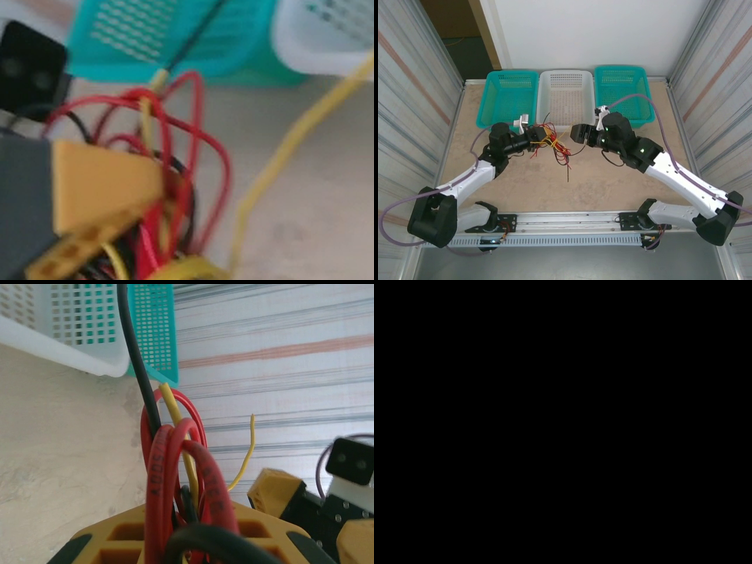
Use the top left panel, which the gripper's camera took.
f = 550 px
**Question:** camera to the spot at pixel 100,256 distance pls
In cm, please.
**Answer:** ~21.1 centimeters.

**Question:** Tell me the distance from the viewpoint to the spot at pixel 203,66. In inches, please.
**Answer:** ~15.6 inches.

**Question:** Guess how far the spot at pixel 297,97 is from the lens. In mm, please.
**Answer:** ~463 millimeters.

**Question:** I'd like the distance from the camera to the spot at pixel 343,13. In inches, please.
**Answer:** ~14.7 inches.

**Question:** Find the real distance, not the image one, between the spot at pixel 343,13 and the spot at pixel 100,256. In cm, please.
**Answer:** ~25.3 centimeters.

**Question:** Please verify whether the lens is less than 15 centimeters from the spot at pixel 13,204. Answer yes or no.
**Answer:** No.

